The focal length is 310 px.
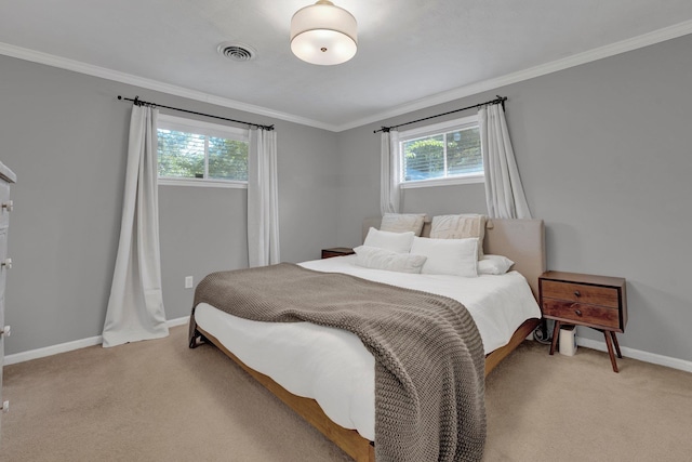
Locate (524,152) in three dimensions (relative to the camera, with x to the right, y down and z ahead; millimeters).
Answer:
(1658, -731, 2898)

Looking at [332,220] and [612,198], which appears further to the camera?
[332,220]

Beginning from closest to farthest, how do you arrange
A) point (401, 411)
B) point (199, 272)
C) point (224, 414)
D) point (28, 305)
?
point (401, 411)
point (224, 414)
point (28, 305)
point (199, 272)

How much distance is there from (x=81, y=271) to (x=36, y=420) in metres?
1.34

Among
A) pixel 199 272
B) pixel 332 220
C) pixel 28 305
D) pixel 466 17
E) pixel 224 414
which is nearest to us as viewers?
pixel 224 414

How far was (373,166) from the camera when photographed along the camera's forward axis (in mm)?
4160

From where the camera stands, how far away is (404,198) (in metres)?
3.83

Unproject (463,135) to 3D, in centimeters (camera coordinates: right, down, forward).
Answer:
(126, -102, 336)

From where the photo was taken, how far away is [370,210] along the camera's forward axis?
420 cm

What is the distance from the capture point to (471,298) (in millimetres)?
1862

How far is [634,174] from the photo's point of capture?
7.84 feet

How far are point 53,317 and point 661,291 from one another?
4.74 m

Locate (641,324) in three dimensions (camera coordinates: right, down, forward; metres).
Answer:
(2.25, 0.71, 2.38)

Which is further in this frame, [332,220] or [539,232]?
[332,220]

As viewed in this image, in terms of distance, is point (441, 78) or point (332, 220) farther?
point (332, 220)

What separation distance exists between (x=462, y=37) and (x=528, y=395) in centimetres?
247

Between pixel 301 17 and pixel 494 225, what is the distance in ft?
7.68

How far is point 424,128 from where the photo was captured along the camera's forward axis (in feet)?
11.8

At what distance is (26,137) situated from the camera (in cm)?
245

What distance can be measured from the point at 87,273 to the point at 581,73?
4531mm

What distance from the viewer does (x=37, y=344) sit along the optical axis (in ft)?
8.20

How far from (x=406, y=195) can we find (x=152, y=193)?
8.85 feet

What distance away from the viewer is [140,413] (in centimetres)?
176
